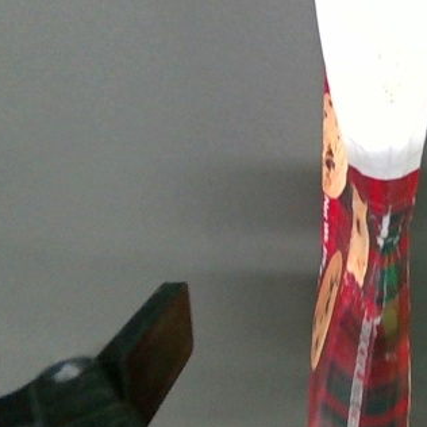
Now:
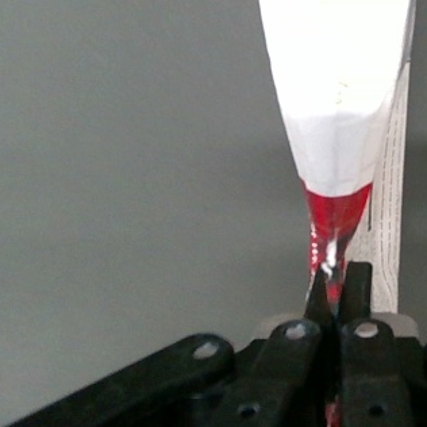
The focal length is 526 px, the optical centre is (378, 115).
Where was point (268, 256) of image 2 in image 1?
[191, 227]
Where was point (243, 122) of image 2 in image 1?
[170, 74]
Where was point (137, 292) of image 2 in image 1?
[41, 265]
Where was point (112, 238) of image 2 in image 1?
[16, 202]
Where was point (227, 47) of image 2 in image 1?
out of view
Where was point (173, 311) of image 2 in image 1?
[82, 288]
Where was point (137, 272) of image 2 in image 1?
[42, 242]
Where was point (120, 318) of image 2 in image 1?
[21, 295]
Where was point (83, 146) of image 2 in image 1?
out of view
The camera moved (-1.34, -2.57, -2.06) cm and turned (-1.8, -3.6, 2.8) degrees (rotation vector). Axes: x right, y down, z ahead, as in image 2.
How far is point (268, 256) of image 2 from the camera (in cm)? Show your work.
Match in image 1: (191, 227)
Lens distortion: small
Corrected for the turn = (191, 227) rotated by (1.8, 3.6, -2.8) degrees = (234, 216)
Parallax in y = 216 - 256 = -40 px
Pixels from centre = 216 - 115 = 101 px
Depth = (focal length * move down - pixels from centre * move ahead) / parallax = (526 * (-2.57) - 101 * (-2.06)) / (-40) = (-1351.82 - (-208.06)) / (-40) = -1143.76 / (-40) = 28.6 cm
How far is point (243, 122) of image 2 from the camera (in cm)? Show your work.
Match in image 1: (170, 74)
Lens distortion: small
Corrected for the turn = (170, 74) rotated by (1.8, 3.6, -2.8) degrees = (205, 68)
Parallax in y = 68 - 122 = -54 px
Pixels from centre = 68 - 115 = -47 px
Depth = (focal length * move down - pixels from centre * move ahead) / parallax = (526 * (-2.57) - (-47) * (-2.06)) / (-54) = (-1351.82 - 96.82) / (-54) = -1448.64 / (-54) = 26.8 cm
